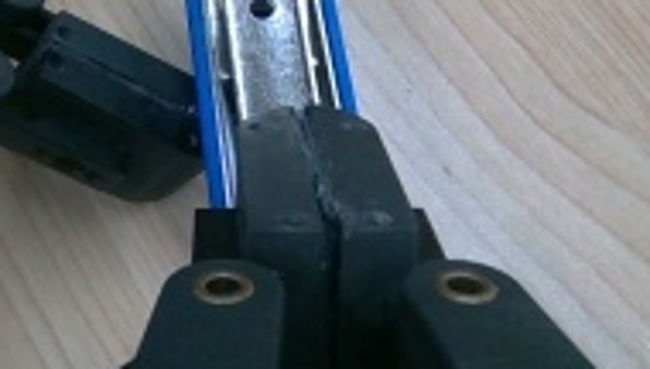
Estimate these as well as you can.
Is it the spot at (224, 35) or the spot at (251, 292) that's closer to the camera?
The spot at (251, 292), I think.

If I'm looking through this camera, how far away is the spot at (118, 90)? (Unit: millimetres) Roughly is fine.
It's roughly 124 mm from the lens.

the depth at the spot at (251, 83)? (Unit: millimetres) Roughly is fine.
The depth is 102 mm.

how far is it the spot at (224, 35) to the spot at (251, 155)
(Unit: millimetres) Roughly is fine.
Just about 30 mm.

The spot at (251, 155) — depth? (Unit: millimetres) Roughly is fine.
Close to 87 mm.

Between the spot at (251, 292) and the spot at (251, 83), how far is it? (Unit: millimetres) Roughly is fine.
Looks like 40 mm.

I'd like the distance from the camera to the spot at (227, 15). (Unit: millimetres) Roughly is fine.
Its depth is about 108 mm.

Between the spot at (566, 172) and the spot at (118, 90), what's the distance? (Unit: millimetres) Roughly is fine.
Approximately 91 mm.

